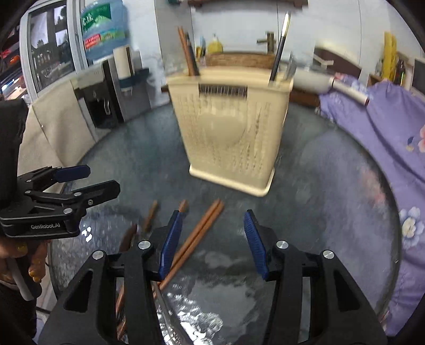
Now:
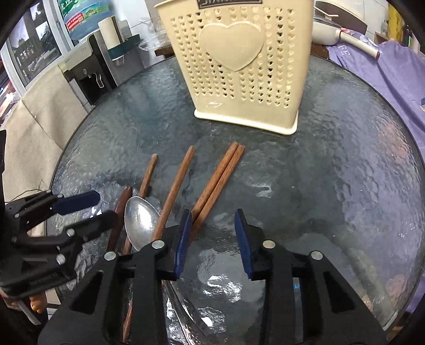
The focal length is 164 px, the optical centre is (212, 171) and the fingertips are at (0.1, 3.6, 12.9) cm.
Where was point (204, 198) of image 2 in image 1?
[191, 240]
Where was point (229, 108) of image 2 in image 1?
[216, 171]
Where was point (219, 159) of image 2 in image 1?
[204, 212]
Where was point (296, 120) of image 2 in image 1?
[269, 183]
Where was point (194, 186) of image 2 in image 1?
[184, 230]
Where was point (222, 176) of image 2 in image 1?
[205, 225]
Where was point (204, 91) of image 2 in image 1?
[198, 154]
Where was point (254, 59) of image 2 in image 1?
[237, 138]
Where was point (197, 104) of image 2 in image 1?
[192, 163]
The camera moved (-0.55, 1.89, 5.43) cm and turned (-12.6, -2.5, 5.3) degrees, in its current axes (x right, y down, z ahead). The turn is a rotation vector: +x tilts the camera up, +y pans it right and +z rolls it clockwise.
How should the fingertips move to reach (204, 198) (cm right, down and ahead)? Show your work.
Same point in image 1: (191, 240)
Lens distortion: small
Without the rotation = (191, 240) rotated by (12.6, 2.5, -5.3) degrees = (204, 202)
Disparity in y = 202 - 198 = 4 px, too small to triangulate
Depth ≈ 13.9 cm
Right of the camera = (x - centre x) * depth / focal length = (204 - 212) * 13.9 / 164 = -0.7 cm
Down from the camera = (y - centre y) * depth / focal length = (198 - 171) * 13.9 / 164 = 2.3 cm
Offset = (right, down, depth) - fingertips = (-0.7, 2.3, 13.9) - (0.1, 3.6, 12.9) = (-0.8, -1.3, 1.0) cm
Between the fingers? maybe
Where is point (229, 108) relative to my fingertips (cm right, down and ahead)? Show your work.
Same point in image 1: (216, 171)
Lens distortion: too large to triangulate
Depth ≈ 17.8 cm
Right of the camera ≈ 2.0 cm
Down from the camera ≈ -7.2 cm
Offset = (right, down, depth) - fingertips = (2.0, -7.2, 17.8) - (0.1, 3.6, 12.9) = (1.9, -10.8, 4.9) cm
Between the fingers? no
